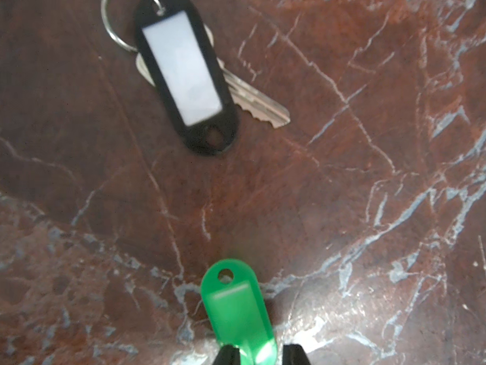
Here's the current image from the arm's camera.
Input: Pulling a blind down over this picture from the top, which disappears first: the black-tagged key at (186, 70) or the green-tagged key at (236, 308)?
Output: the black-tagged key
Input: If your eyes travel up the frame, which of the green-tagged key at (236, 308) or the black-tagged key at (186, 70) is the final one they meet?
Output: the black-tagged key
